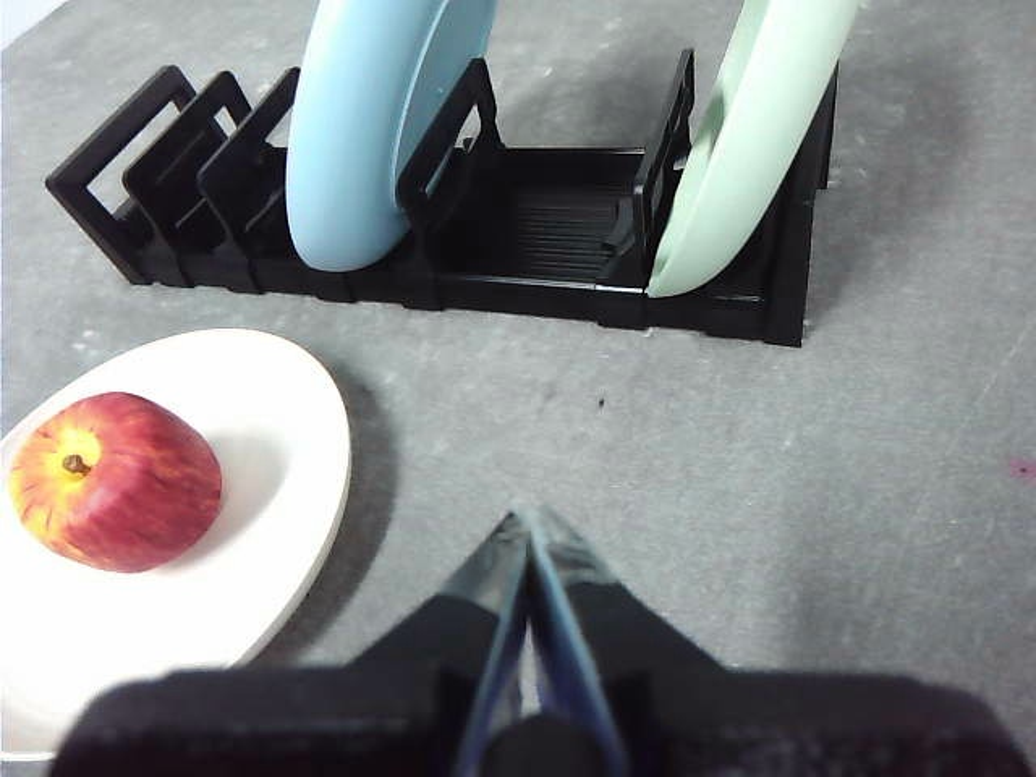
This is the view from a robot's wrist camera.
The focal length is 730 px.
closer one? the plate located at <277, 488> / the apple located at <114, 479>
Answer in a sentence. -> Comparing the plate located at <277, 488> and the apple located at <114, 479>, the smaller distance from the camera belongs to the apple.
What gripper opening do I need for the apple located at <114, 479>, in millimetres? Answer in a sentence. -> A gripper closing on the apple located at <114, 479> needs an opening of about 75 millimetres.
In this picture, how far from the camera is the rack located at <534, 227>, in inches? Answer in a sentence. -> The estimated depth of the rack located at <534, 227> from the camera is 15.9 inches.
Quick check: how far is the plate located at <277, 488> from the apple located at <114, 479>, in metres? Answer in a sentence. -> Measured in 3D, the distance from the plate located at <277, 488> to the apple located at <114, 479> is 0.074 metres.
